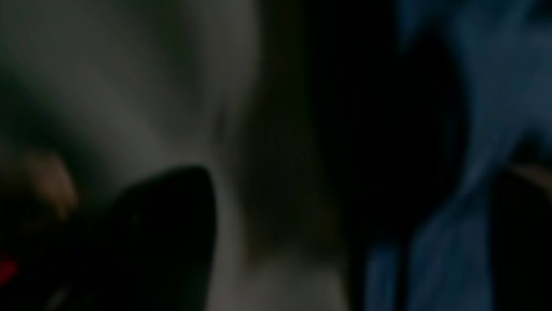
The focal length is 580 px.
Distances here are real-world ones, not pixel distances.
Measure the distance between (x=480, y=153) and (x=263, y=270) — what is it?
81mm

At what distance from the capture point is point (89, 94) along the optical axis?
0.405ft

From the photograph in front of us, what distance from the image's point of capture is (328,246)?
15.8 cm

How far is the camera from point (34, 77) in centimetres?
11.8

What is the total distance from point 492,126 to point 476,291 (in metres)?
0.055

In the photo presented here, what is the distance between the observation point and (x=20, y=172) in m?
0.116

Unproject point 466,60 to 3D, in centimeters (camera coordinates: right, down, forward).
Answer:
(5.7, -2.8, 17.1)

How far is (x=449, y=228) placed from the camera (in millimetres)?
178

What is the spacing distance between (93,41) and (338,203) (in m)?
0.071

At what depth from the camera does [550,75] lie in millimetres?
201

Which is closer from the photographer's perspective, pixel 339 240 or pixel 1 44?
pixel 1 44

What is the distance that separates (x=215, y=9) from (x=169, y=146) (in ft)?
0.106

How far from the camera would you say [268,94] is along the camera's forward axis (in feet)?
0.479

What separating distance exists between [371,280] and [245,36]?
7.4 centimetres

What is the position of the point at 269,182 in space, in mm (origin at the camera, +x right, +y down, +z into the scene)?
(-1, 7, 147)

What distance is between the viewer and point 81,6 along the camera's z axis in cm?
12.3

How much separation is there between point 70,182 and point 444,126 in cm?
10.2

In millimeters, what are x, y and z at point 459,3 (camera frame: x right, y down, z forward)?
(54, -44, 171)

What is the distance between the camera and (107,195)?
12.5 centimetres
